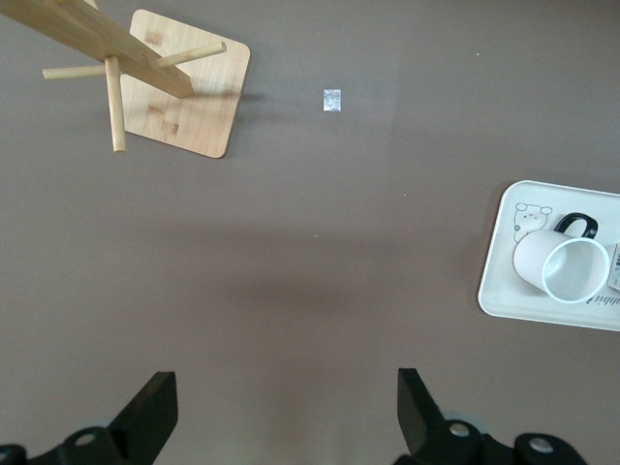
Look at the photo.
Q1. What depth would a depth sensor at the camera report for the cup at pixel [567, 266], in inches?
A1. 23.5 in

Q2. is the surface at [126, 430] behind the surface at [443, 311] depth-wise
A2. nope

Q3. How far does the camera sit from the surface at [442, 31], in inches?
A3. 20.4 in

Q4. How far does the surface at [251, 109] sit from the surface at [442, 31], in inches?
A4. 11.3 in

Q5. In this picture, how far from the camera is the surface at [301, 159], in inches?
A5. 21.5 in

Q6. From the cup at pixel [567, 266], how far is the surface at [458, 149], in inches?
A6. 10.5 in

